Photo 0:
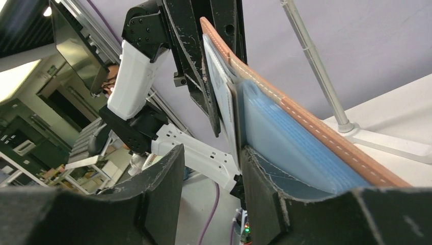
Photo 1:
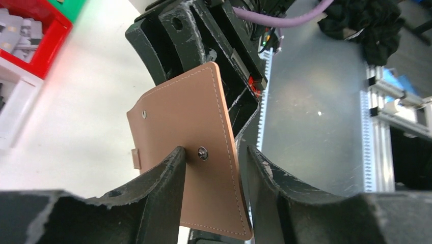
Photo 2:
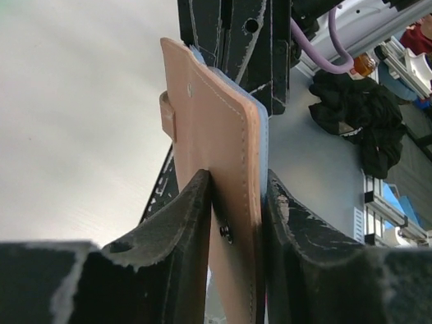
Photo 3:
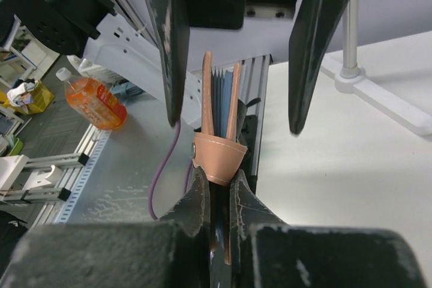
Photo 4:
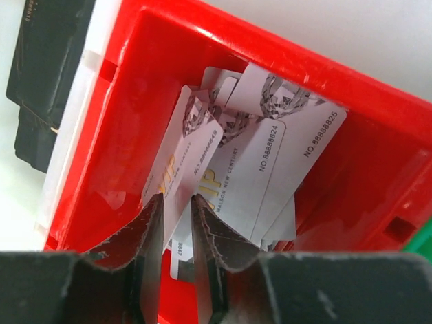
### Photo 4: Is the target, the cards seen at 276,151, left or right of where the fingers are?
Right.

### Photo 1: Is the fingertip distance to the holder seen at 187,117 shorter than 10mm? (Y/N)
N.

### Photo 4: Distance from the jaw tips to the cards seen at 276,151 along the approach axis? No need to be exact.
About 22mm.

